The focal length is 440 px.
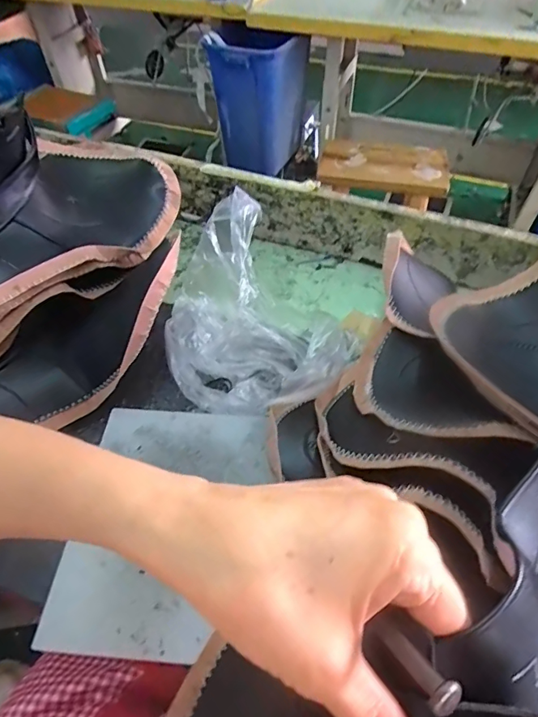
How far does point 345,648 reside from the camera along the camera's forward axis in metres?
0.146

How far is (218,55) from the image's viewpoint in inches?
57.49

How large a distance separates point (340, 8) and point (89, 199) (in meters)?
1.415

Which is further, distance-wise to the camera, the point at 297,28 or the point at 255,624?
the point at 297,28

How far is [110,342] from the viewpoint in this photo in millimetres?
467

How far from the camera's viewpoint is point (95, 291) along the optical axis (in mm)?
461

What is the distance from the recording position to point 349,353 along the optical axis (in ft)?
1.525

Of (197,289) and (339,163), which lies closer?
(197,289)

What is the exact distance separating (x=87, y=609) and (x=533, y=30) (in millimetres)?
1614

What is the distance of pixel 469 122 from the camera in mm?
1663

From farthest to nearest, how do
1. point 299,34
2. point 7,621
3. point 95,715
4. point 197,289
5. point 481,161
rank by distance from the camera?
point 481,161
point 299,34
point 7,621
point 197,289
point 95,715

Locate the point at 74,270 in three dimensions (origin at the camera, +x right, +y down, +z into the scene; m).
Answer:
(-0.188, -0.085, 0.427)

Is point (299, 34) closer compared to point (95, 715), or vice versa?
point (95, 715)

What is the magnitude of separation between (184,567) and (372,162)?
1.345 meters

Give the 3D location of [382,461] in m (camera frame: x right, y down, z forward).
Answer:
(0.085, 0.078, 0.332)

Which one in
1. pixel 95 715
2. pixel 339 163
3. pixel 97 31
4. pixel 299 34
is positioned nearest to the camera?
pixel 95 715

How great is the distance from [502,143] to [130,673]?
207.0cm

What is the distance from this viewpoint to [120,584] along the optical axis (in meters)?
0.335

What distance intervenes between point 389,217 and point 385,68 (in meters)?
1.689

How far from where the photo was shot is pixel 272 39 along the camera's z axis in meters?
1.532

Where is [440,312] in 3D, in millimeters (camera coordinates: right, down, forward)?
(151, -40, 388)

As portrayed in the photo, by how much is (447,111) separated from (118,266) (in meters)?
2.070

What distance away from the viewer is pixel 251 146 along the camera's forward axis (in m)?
1.651
